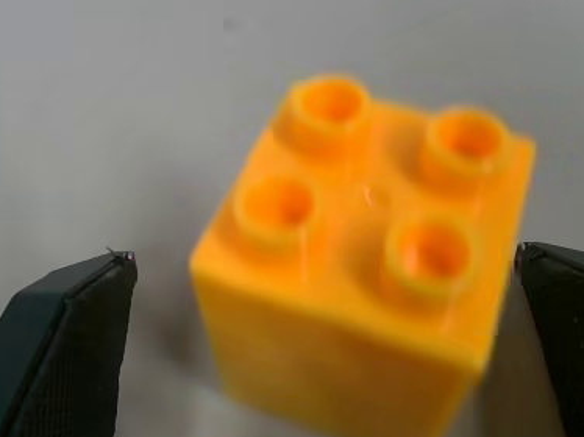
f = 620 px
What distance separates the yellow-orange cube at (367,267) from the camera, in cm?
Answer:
Somewhere near 6.8 centimetres.
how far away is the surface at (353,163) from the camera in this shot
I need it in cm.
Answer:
Estimated at 7.7 centimetres.
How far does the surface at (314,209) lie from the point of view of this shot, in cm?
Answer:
It's about 6.8 centimetres away.
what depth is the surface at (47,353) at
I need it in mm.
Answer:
About 65 millimetres.
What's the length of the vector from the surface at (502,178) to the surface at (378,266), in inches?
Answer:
Estimated: 0.7 inches.
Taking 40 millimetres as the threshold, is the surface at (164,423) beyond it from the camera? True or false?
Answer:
True.
